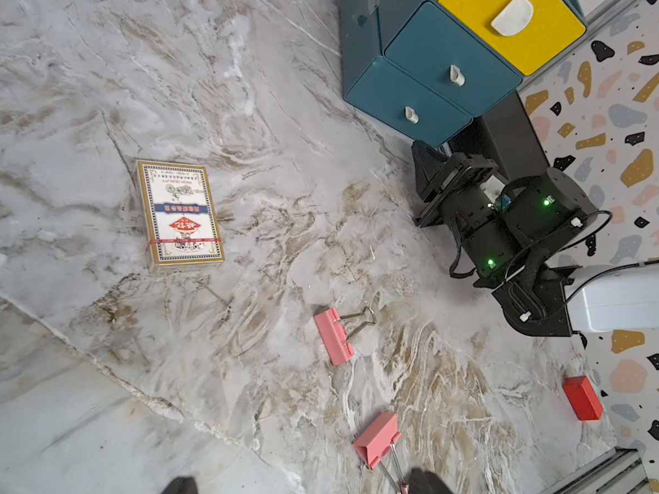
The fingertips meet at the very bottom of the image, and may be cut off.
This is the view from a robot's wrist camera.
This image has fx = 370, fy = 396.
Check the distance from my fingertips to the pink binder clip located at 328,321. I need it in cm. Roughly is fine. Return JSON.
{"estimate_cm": 27}
